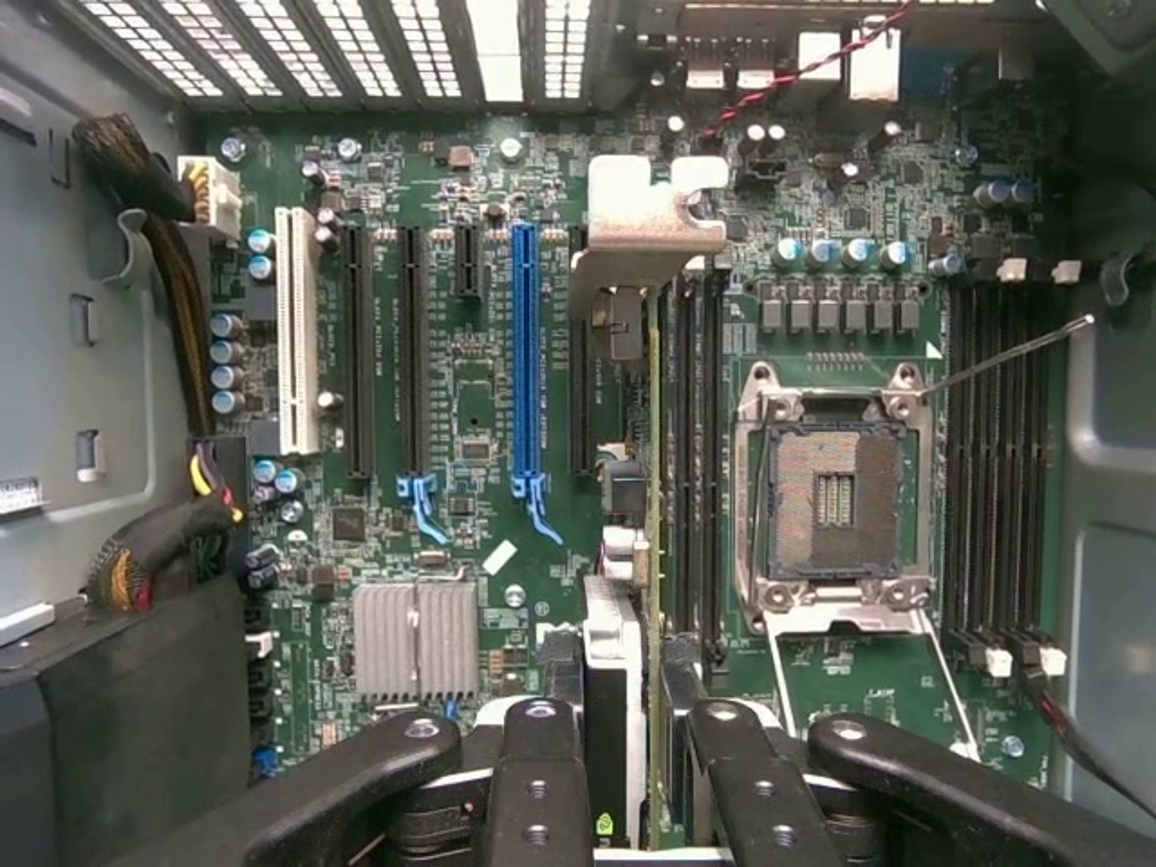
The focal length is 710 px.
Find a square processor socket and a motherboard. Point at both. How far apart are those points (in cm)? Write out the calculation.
Square processor socket: pixel (837, 474), depth ≈ 26.8 cm
Motherboard: pixel (447, 432), depth ≈ 26.3 cm
Offset across the image ≈ 14.7 cm
Depth offset = 26.8 - 26.3 = 0.5 cm
Straight-line distance = sqrt(offset across the image^2 + depth offset^2) = sqrt(14.7^2 + 0.5^2) = 14.7 cm
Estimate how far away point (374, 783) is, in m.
0.094
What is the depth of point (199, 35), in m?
0.201
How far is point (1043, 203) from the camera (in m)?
0.268
